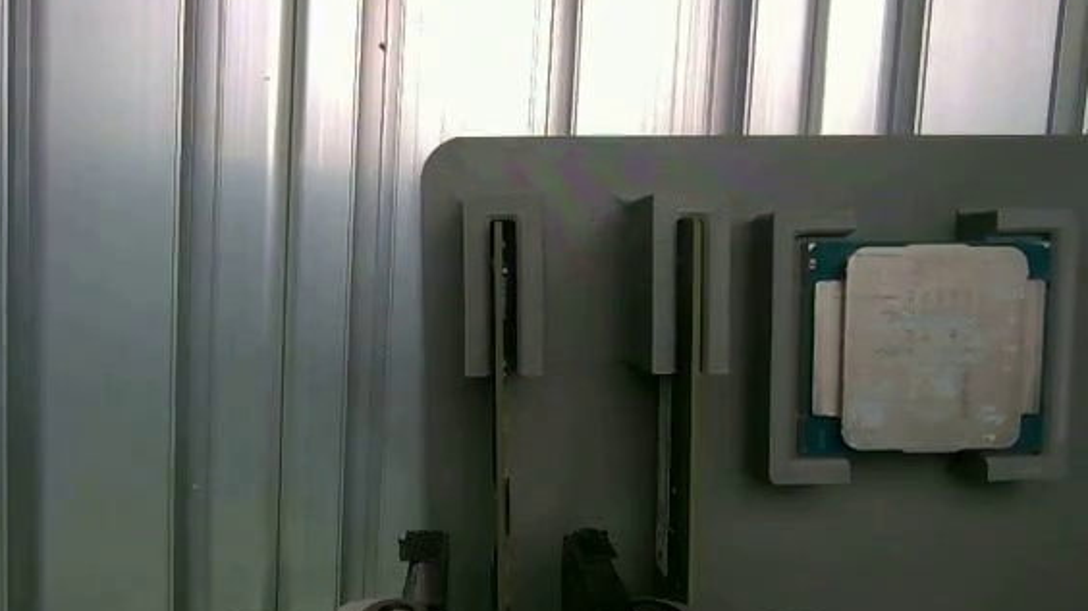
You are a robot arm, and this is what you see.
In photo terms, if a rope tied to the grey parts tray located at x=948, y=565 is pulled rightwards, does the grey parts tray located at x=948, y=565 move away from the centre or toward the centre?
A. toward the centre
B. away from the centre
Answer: B
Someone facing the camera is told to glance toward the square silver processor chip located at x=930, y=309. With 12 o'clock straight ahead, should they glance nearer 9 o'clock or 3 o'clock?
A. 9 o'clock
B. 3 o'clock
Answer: A
